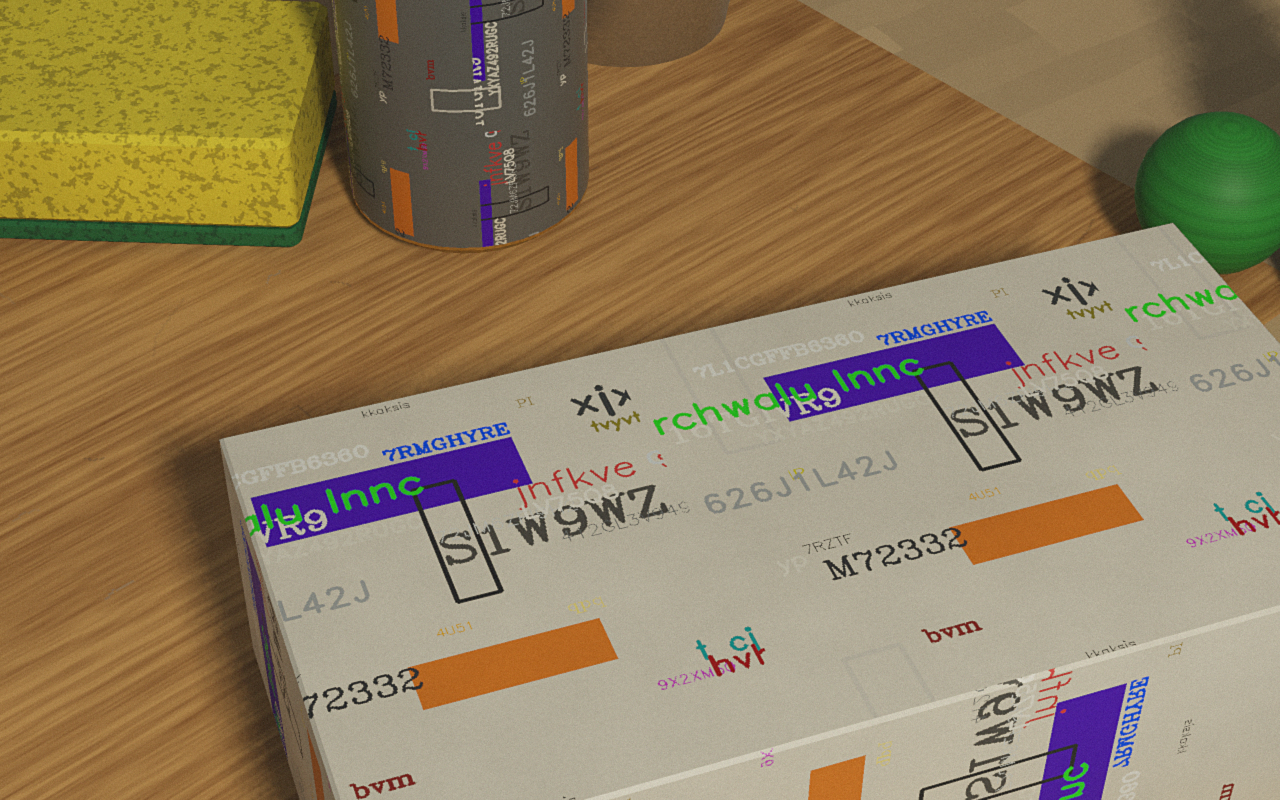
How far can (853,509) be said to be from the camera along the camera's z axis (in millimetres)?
442

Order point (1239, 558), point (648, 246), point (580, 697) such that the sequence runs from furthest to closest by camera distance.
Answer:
point (648, 246) → point (1239, 558) → point (580, 697)

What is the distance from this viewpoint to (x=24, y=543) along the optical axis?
1.720ft

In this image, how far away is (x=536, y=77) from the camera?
574mm

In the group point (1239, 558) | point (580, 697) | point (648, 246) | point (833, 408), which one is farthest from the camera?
point (648, 246)

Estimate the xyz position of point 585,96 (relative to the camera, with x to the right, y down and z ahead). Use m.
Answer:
(-0.015, -0.081, 0.601)

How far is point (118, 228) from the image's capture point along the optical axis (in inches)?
23.87

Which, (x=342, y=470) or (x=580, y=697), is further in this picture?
(x=342, y=470)

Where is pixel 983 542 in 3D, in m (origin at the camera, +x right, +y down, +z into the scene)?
(0.066, 0.028, 0.435)

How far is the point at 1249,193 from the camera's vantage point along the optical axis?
1.876 feet

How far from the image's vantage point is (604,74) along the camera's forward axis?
67.3cm

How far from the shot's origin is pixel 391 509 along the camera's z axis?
44.1cm

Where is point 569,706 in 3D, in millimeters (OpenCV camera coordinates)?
(-13, 55, 404)

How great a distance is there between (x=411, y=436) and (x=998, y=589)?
122 millimetres

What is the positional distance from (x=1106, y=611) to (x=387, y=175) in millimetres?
250

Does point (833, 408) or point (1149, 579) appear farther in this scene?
point (833, 408)

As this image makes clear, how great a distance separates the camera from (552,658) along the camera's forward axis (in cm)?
41.2

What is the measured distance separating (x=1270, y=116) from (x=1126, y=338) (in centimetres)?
20.7

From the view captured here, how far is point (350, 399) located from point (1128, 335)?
0.20m

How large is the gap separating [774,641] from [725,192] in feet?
0.78

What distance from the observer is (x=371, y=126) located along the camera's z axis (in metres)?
0.59

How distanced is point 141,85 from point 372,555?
0.22m
